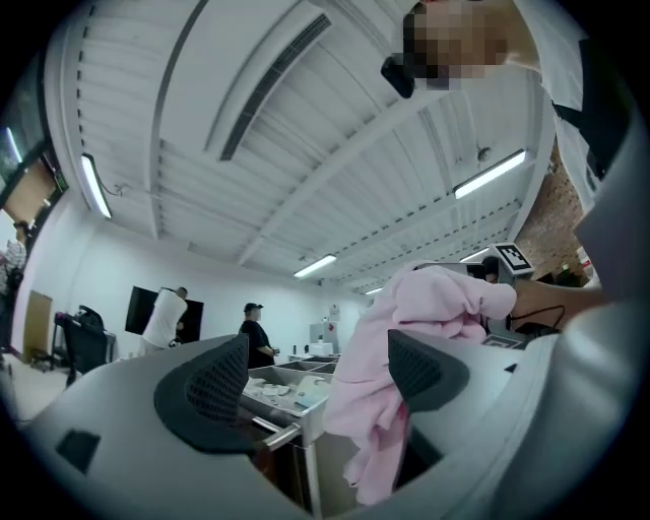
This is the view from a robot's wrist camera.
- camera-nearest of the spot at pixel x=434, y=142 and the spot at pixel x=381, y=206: the spot at pixel x=434, y=142
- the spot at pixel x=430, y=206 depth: 2.23 meters
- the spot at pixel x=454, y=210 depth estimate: 2.36 meters
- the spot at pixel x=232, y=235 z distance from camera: 2.64 meters
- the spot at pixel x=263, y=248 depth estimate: 3.11 meters
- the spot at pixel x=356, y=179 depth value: 1.84 meters
